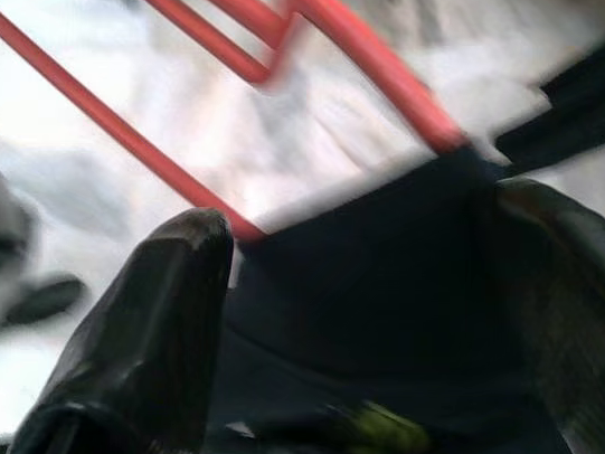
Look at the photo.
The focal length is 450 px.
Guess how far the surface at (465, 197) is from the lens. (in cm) About 9.2 cm
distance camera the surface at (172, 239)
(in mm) About 74 mm
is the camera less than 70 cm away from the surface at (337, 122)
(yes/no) No
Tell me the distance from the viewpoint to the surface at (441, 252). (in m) About 0.095 m
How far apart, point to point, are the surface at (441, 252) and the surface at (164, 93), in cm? About 92.1 cm
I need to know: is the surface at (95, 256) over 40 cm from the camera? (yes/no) Yes
